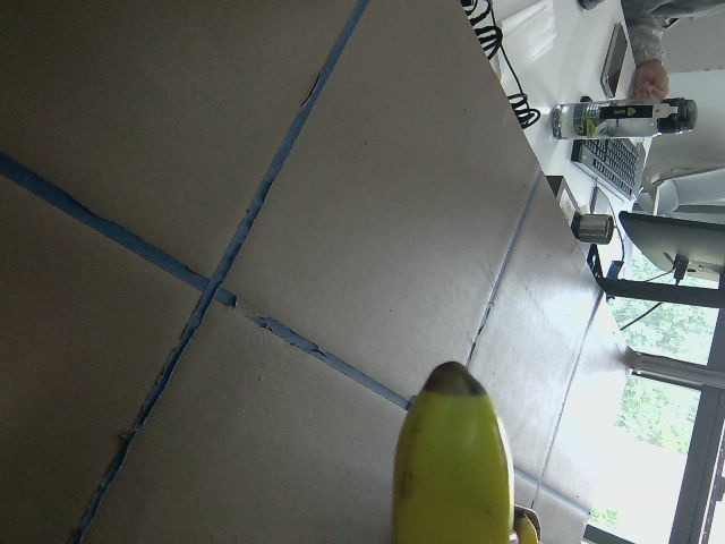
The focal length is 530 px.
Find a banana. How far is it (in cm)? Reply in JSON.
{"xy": [454, 473], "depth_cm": 14.2}
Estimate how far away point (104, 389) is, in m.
0.33
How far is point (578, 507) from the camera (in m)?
1.14
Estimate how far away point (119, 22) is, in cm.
30.4
